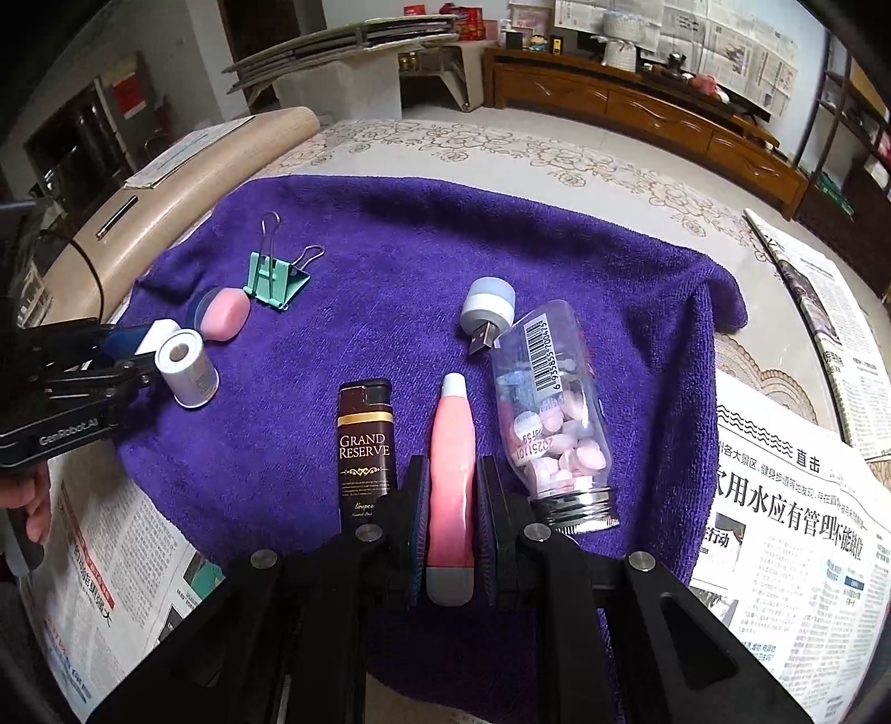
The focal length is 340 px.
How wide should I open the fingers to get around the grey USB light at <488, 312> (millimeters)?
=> roughly 23mm
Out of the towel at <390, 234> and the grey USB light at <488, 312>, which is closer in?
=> the grey USB light
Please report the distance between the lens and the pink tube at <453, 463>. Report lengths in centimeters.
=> roughly 11.6cm
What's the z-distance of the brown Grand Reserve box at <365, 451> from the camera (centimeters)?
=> roughly 12.3cm
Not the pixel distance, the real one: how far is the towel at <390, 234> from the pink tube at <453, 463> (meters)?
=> roughly 0.151m
